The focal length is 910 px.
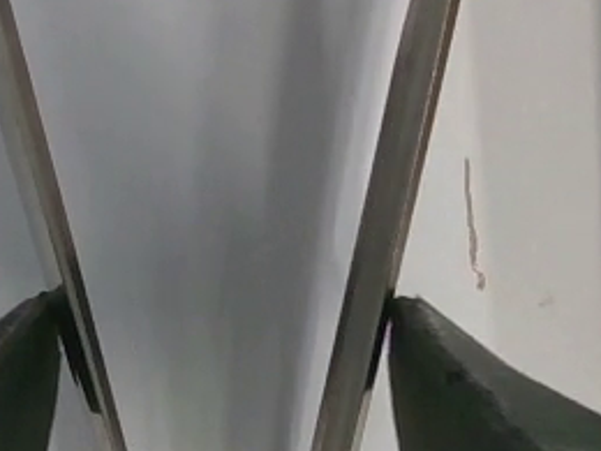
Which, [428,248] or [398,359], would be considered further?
[428,248]

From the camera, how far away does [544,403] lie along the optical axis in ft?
0.329

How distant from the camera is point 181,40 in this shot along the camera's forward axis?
14.8 cm

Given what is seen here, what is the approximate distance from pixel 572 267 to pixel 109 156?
0.089 m

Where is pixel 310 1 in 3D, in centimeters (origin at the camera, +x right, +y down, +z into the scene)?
(0.2, -3.7, 15.1)

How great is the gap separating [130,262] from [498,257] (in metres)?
0.068

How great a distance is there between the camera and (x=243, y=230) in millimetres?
160

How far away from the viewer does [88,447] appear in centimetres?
16.6

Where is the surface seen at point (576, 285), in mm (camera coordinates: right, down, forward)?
(52, 11, 176)

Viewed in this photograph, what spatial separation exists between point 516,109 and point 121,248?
0.074 metres

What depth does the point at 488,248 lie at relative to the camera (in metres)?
0.170

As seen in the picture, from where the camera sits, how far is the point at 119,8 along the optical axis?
0.145m

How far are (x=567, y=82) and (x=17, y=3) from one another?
0.096 meters

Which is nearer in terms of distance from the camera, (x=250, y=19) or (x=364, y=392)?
(x=250, y=19)

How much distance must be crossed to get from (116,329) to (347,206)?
4.7 cm

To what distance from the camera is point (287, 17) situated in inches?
5.93

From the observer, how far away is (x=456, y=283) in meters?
0.171

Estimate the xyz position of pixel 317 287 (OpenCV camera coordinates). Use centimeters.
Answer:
(0.3, 1.1, 16.6)

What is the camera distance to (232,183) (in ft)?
0.515

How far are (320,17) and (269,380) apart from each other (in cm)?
6.7

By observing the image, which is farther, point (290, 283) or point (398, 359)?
point (290, 283)
